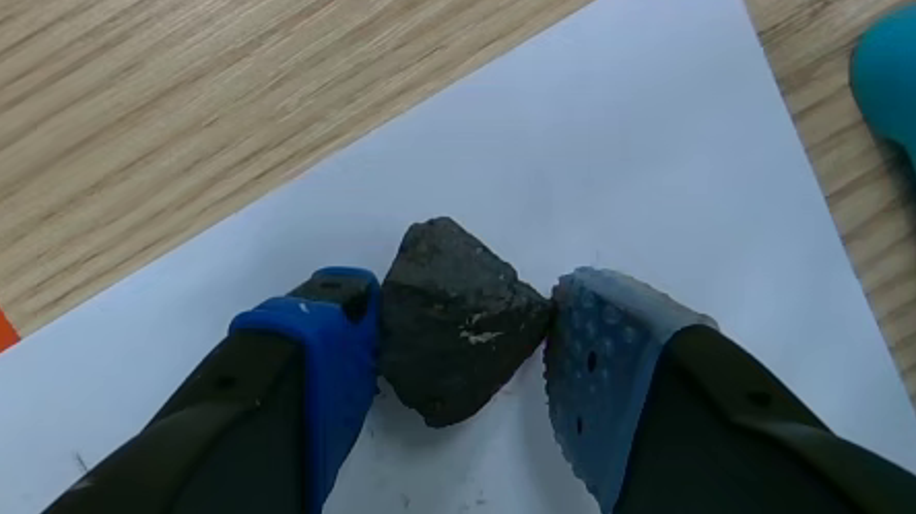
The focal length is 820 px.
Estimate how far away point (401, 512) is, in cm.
12.5
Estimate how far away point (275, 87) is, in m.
0.114
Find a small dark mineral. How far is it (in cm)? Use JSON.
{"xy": [461, 320], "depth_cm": 12.3}
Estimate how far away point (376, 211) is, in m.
0.118
